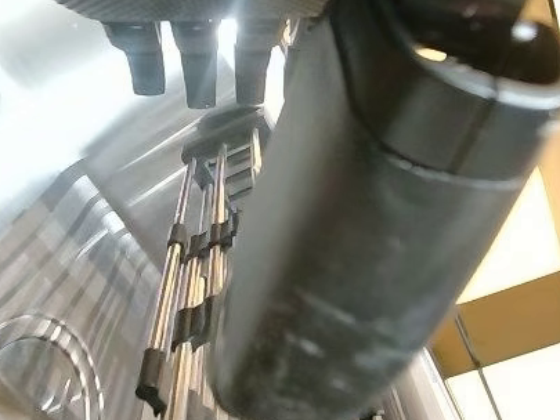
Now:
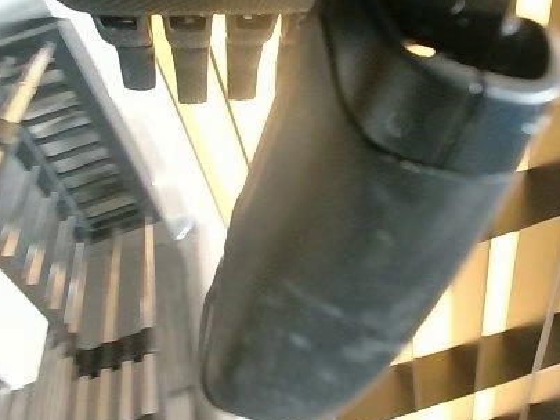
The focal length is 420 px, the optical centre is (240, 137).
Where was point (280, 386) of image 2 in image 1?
on the gripper
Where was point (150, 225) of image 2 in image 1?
hidden
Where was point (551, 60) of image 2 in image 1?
on the gripper
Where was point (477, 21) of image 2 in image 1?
on the gripper
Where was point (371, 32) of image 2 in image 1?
on the gripper
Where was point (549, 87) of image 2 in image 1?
on the gripper
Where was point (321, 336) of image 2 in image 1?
on the gripper
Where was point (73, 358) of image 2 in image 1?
out of view
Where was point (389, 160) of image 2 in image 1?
on the gripper
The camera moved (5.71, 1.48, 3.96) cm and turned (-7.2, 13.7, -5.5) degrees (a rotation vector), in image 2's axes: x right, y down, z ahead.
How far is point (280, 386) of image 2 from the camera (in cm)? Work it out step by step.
Match in image 1: it moves with the camera, so can't triangulate
Depth ≈ 6.8 cm
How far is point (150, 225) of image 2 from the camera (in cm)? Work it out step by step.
Match in image 1: hidden, so can't triangulate
Depth ≈ 40.4 cm
